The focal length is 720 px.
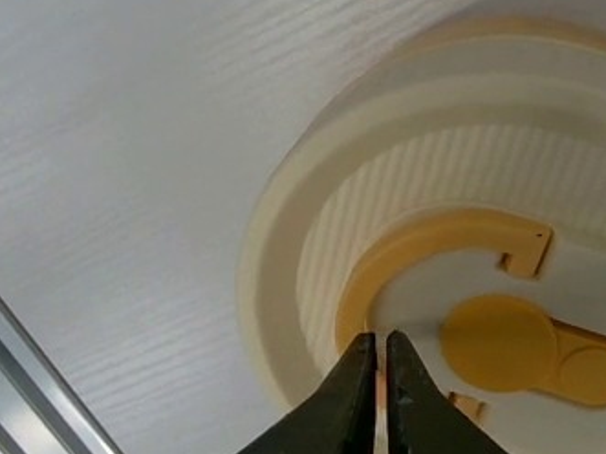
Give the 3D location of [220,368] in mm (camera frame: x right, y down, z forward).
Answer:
(-29, 51, 260)

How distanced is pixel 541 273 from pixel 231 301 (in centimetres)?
12.9

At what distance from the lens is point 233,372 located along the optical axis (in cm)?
25.9

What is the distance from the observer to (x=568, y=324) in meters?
0.142

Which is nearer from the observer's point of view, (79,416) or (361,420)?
(361,420)

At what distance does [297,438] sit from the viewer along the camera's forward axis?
0.090 meters

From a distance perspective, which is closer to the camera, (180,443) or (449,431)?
(449,431)

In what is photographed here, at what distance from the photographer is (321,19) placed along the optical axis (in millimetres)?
195

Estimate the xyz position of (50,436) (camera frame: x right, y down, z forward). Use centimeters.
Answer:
(-10.1, 8.5, 30.0)

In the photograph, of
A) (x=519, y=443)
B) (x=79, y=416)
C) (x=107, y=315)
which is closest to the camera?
(x=519, y=443)

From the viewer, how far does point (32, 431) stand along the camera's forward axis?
0.302m

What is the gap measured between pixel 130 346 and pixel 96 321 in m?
0.015

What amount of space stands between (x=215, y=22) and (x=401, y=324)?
0.104m

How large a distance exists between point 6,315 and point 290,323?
0.156m

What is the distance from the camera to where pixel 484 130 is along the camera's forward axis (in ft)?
0.436

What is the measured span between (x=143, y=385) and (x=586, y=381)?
178 millimetres

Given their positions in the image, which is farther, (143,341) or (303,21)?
(143,341)

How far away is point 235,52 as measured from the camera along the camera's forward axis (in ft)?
0.678

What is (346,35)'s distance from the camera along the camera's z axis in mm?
195

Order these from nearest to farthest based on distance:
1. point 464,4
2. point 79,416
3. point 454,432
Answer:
point 454,432
point 464,4
point 79,416

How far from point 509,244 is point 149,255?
5.62 inches

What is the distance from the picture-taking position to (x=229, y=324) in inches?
9.85

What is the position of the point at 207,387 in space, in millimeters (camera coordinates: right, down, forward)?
(-34, 58, 265)
